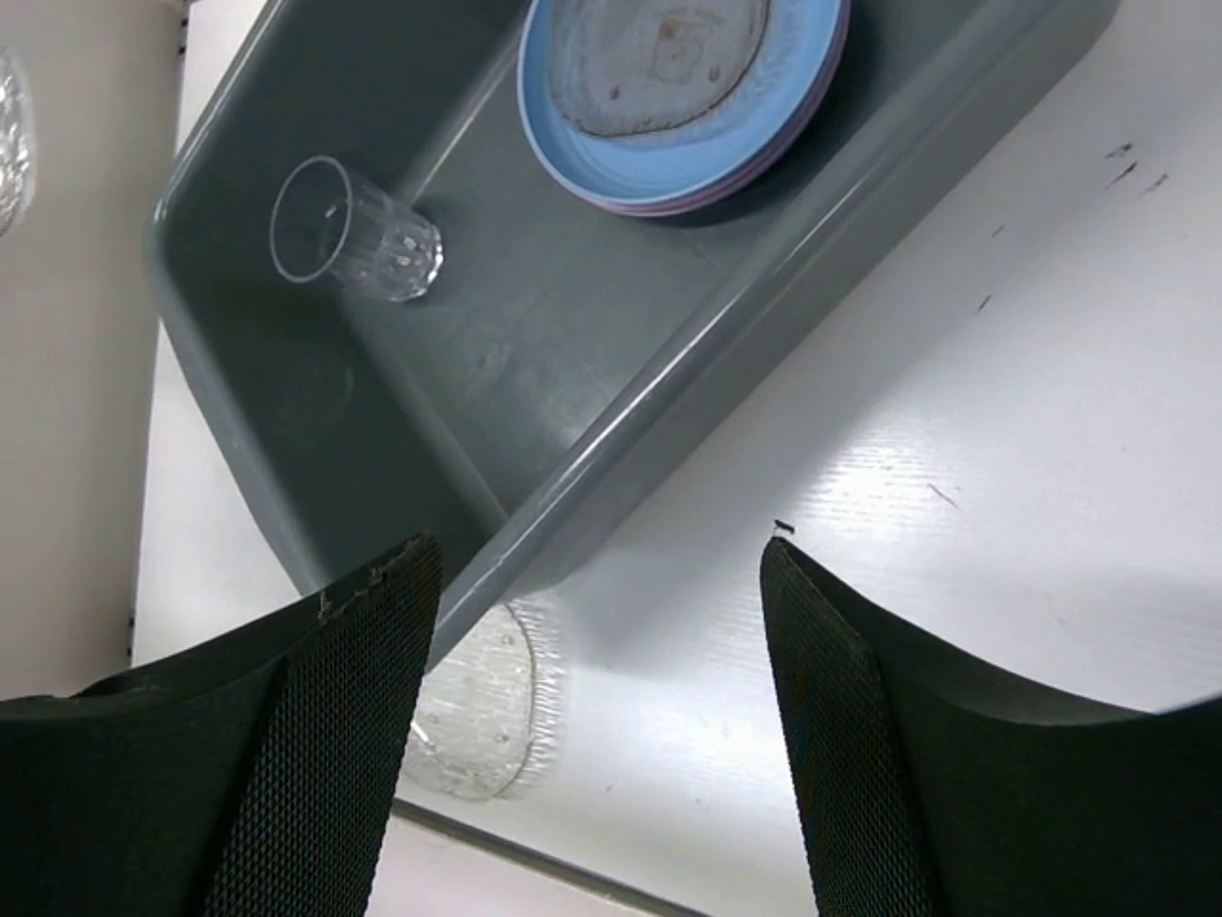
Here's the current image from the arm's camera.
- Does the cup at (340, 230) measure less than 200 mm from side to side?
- Yes
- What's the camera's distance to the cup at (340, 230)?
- About 522 mm
